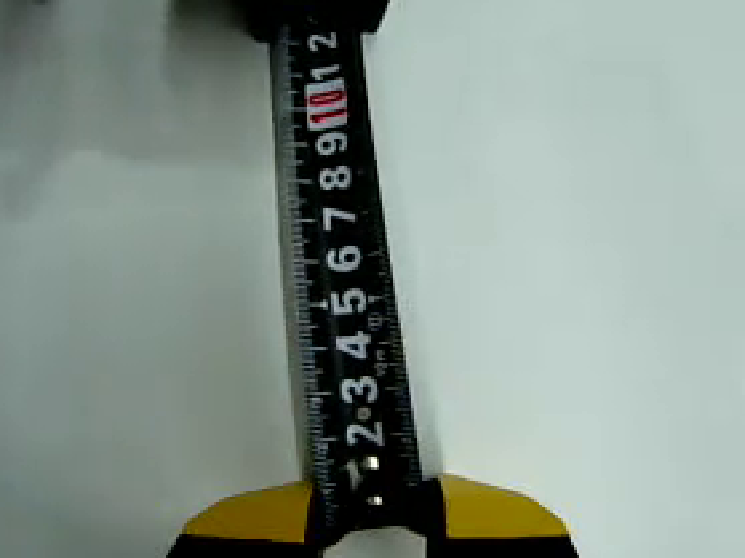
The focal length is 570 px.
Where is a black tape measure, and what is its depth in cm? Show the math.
Position in the image: (343, 305)
Edges: (287, 285), (390, 272)
Size in pixels = √((390 − 287)² + (285 − 272)²) = 104 px
Physical size ≈ 2.2 cm
Distance = focal length × physical size / size in pixels = 570 × 2.2 / 104 = 12.1 cm
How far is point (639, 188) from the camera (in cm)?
15.0
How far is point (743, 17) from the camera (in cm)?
17.1
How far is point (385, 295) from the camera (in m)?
0.118
